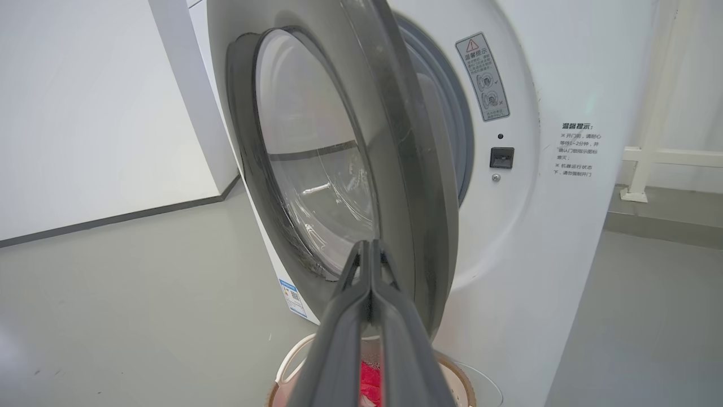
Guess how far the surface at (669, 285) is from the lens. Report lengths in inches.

That's 27.7 in.

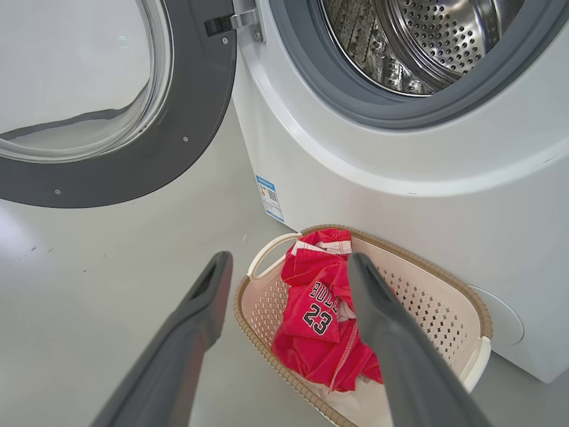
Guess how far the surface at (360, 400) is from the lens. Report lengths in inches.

That's 15.8 in.

